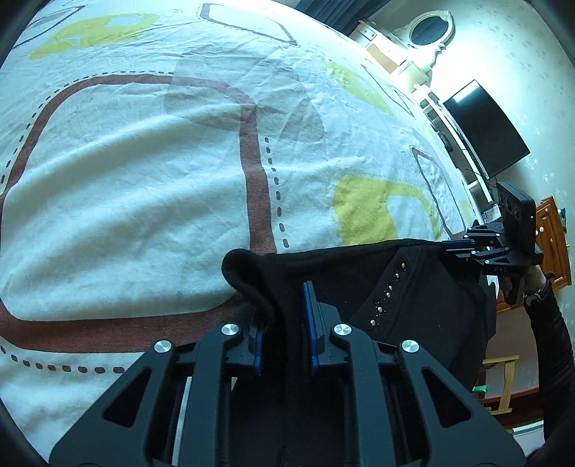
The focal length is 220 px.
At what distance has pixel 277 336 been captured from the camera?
9.9 cm

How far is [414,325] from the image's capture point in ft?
0.516

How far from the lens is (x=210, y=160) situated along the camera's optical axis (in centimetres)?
13.7

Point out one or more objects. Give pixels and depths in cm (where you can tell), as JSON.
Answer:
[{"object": "dark monitor", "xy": [486, 129]}, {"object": "bed sheet", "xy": [144, 180], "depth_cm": 10.9}]

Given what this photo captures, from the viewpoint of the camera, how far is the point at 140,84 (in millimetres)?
128

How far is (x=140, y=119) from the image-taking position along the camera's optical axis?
119mm

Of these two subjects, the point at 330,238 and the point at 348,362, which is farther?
the point at 330,238

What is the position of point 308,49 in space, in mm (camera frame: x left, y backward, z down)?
(-49, -376, -420)

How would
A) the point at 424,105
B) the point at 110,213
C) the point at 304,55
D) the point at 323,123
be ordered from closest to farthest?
the point at 110,213, the point at 323,123, the point at 304,55, the point at 424,105

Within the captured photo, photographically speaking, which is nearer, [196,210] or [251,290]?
[251,290]

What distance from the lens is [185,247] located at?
0.109 m

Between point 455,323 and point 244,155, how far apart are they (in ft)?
0.916

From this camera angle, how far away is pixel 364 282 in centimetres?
15.4

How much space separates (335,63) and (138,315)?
0.588 meters

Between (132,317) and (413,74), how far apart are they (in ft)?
8.567

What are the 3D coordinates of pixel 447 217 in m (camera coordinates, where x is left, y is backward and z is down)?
(-0.324, -0.363, -0.031)

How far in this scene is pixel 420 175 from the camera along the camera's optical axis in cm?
35.7

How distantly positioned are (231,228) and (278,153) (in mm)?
81
